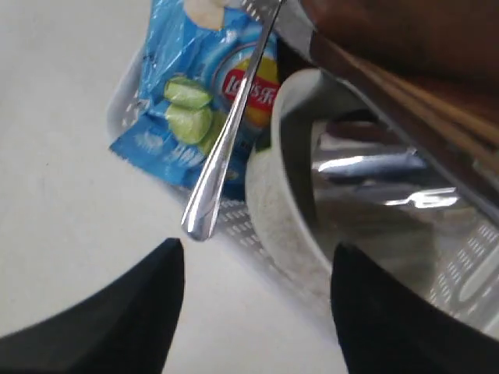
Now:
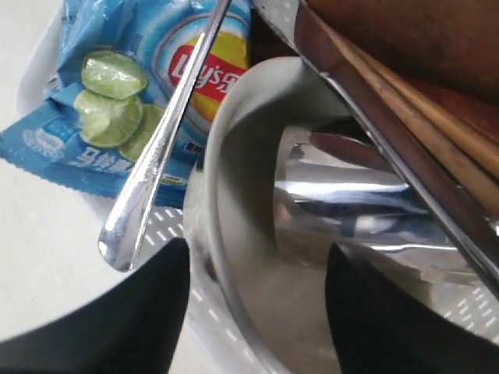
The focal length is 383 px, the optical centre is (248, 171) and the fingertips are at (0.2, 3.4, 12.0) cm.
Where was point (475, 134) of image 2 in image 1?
[451, 104]
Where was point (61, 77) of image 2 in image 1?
[152, 98]
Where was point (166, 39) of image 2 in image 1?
[221, 65]
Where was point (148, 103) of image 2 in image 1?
[215, 110]
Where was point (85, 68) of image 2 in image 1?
[167, 90]
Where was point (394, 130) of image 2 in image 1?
[398, 112]
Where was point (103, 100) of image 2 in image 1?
[185, 110]
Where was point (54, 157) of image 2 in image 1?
[156, 153]
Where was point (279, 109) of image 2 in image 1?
[307, 107]
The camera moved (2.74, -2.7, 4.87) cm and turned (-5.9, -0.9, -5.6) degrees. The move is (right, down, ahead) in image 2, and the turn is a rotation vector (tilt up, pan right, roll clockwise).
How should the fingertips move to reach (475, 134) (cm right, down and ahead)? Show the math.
Same point in image 1: (451, 104)
Lens distortion: small
With the camera's turn undone = (451, 104) rotated by (5.9, 0.9, 5.6) degrees = (471, 83)
Disparity in y = 83 - 134 = -51 px
Pixels from centre = 83 - 171 = -88 px
Depth = (focal length × move down - pixels from centre × move ahead) / disparity = (383 × (-2.7) - (-88) × 4.87) / (-51) = (-1034.1 - (-428.56)) / (-51) = -605.54 / (-51) = 11.9 cm
Right of the camera = (x - centre x) × depth / focal length = (475 - 248) × 11.9 / 383 = 7.1 cm
Down from the camera = (y - centre y) × depth / focal length = (134 - 171) × 11.9 / 383 = -1.1 cm
From the fingertips = (right, down, depth) - fingertips = (7.1, -1.1, 11.9) - (0.2, 3.4, 12.0) = (6.9, -4.5, -0.1) cm
Between the fingers? no
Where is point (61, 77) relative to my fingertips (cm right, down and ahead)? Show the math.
Same point in image 1: (152, 98)
Lens distortion: small
With the camera's turn undone = (152, 98) rotated by (5.9, 0.9, 5.6) degrees = (166, 48)
Disparity in x = 166 - 61 = 105 px
Pixels from centre = 166 - 248 = -82 px
Depth = (focal length × move right - pixels from centre × move ahead) / disparity = (383 × 2.74 - (-82) × 4.87) / 105 = (1049.42 - (-399.34)) / 105 = 1448.76 / 105 = 13.8 cm
Right of the camera ≈ -6.6 cm
Down from the camera ≈ -3.3 cm
From the fingertips = (right, down, depth) - fingertips = (-6.6, -3.3, 13.8) - (0.2, 3.4, 12.0) = (-6.8, -6.7, 1.8) cm
Between the fingers? no
